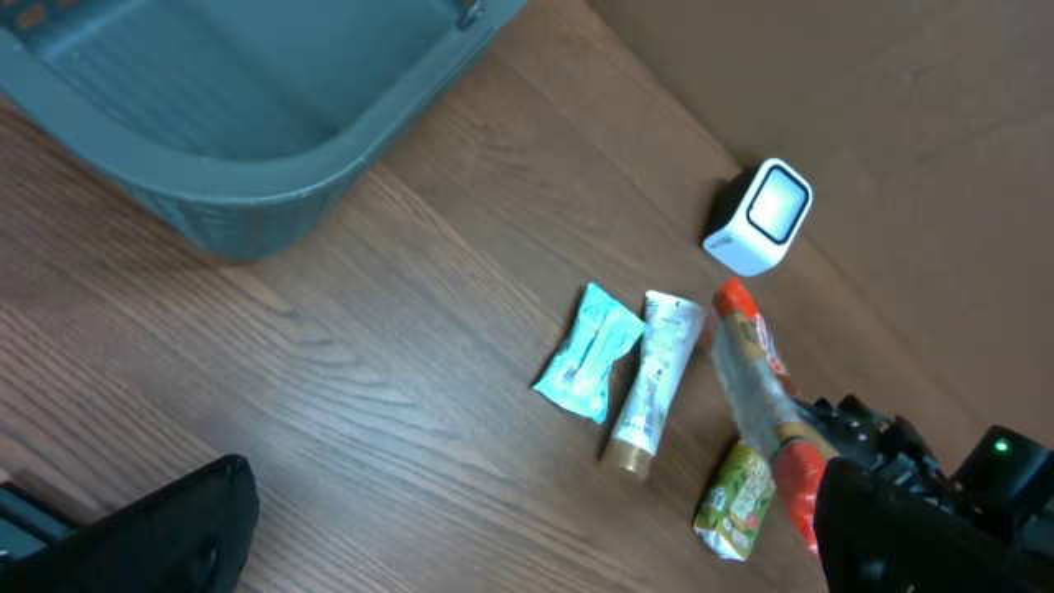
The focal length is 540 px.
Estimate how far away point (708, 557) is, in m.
0.590
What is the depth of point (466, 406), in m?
0.507
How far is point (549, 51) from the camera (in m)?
0.645
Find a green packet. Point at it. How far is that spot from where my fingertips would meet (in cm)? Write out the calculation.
Where the fingertips would meet: pixel (523, 487), depth ≈ 9.5 cm
Green packet: pixel (733, 508), depth ≈ 56.5 cm
Forward = object depth − fingertip depth = 56.5 − 9.5 = 47.0 cm
Right of the fingertips ≈ 21.8 cm
Down from the fingertips ≈ 18.9 cm
Straight-line distance = √(forward² + right² + down²) = √(47.0² + 21.8² + 18.9²) = 55.1 cm
